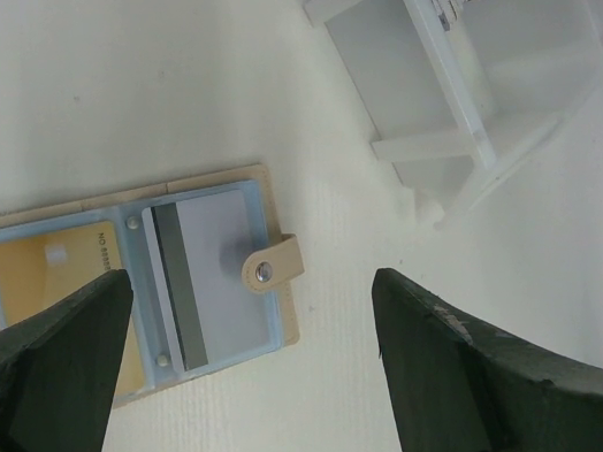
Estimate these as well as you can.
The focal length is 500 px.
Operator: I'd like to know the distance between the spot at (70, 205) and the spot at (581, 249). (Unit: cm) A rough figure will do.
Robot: The estimated distance from the spot at (581, 249) to the spot at (70, 205) is 38 cm.
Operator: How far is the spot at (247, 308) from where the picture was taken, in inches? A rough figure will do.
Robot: The distance from the camera to the spot at (247, 308) is 10 in.
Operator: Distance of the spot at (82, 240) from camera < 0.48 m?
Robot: yes
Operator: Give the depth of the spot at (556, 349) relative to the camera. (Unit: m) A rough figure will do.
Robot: From where the picture was taken, the spot at (556, 349) is about 0.41 m away.
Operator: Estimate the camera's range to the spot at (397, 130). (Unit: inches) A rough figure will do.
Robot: The camera is separated from the spot at (397, 130) by 11 in.
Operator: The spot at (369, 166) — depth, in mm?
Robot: The distance from the camera to the spot at (369, 166) is 311 mm.
